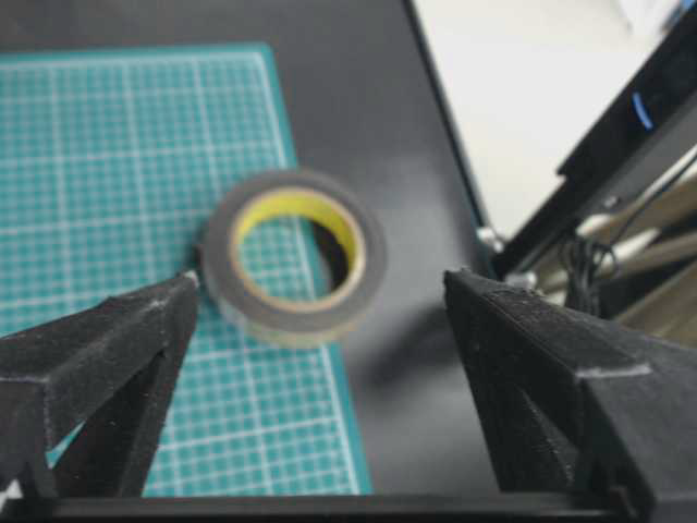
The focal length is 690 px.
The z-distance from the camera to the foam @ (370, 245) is 42.7cm.
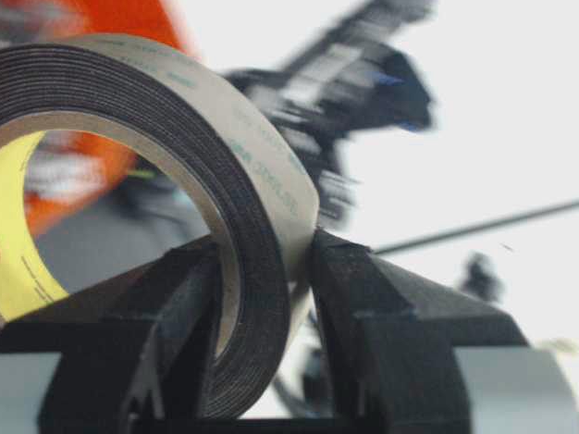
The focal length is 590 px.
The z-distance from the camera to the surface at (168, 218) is 77.2cm.
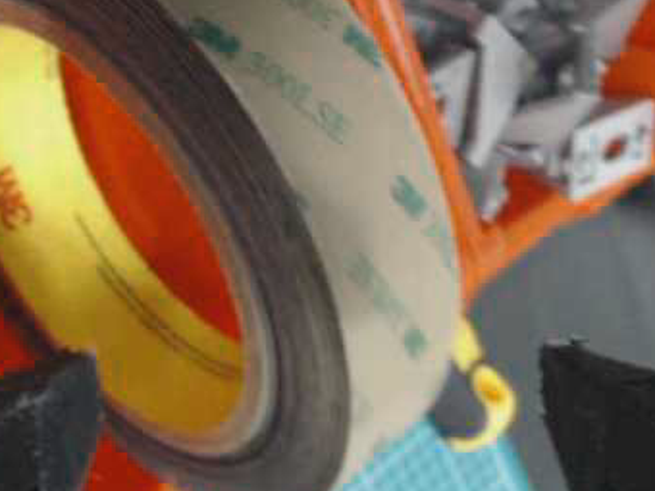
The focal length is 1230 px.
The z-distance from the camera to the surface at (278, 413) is 19.0cm.
